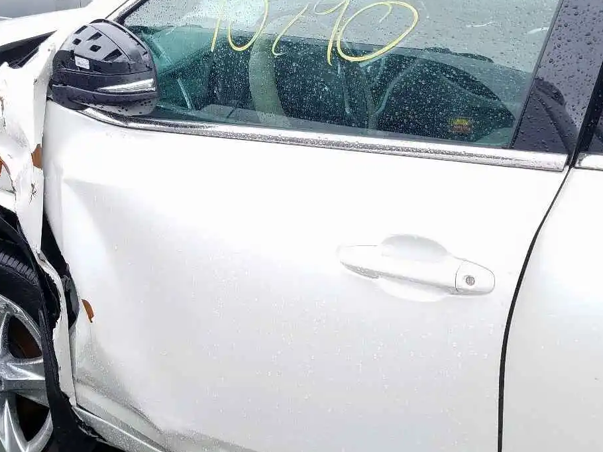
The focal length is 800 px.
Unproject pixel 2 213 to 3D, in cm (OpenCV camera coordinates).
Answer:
(-82, -3, 212)

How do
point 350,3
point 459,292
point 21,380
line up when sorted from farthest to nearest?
point 21,380
point 350,3
point 459,292

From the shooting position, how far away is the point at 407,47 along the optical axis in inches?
62.5

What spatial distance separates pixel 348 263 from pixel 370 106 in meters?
0.33

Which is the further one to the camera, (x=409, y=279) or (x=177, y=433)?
(x=177, y=433)

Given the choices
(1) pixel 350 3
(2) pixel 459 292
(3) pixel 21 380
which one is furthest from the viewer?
(3) pixel 21 380

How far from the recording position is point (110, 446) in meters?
2.31

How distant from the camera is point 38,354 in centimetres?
234

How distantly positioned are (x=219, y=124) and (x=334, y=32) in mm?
316

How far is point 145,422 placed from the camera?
189cm

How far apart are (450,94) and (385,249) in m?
0.33

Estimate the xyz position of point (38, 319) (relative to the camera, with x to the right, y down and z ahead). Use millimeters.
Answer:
(-711, 254, 2109)

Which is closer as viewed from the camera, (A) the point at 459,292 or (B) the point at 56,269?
(A) the point at 459,292

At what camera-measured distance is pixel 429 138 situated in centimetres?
151

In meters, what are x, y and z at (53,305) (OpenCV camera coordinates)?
(-0.65, 0.21, 2.04)

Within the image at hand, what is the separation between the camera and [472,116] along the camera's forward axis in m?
1.49

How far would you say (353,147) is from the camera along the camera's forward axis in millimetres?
1558

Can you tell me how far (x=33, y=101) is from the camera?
1891 mm

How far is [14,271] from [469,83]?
4.21 ft

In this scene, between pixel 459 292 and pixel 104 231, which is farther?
pixel 104 231

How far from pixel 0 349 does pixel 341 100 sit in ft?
4.25

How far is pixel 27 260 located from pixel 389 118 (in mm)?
1090

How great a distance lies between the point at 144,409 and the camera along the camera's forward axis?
185cm
